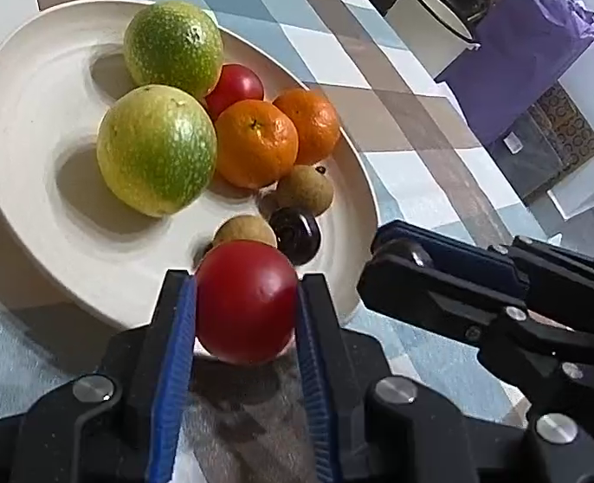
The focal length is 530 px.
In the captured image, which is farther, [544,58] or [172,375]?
[544,58]

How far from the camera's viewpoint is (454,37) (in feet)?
4.963

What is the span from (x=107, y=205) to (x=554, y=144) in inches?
71.97

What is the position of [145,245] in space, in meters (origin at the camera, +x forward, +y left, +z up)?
(0.245, 0.071, -0.003)

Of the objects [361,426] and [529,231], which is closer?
[361,426]

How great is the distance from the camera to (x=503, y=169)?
1.826 metres

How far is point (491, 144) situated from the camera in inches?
71.08

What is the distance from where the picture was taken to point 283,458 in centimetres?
23.0

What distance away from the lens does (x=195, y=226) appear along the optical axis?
0.269 m

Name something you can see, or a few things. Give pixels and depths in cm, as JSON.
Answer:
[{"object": "red tomato", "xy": [245, 314], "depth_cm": 14.2}, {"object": "plate", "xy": [18, 163], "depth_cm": 22.1}]

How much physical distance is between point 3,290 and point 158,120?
9.9 cm

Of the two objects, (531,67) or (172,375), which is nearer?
(172,375)

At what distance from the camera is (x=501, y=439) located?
0.079m

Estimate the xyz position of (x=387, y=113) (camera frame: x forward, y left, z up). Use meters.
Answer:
(0.477, -0.085, 0.116)

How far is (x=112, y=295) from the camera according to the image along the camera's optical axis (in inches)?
8.54

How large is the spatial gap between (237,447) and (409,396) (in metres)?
0.159

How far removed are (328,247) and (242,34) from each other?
20.8cm

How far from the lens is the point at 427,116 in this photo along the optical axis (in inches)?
20.83
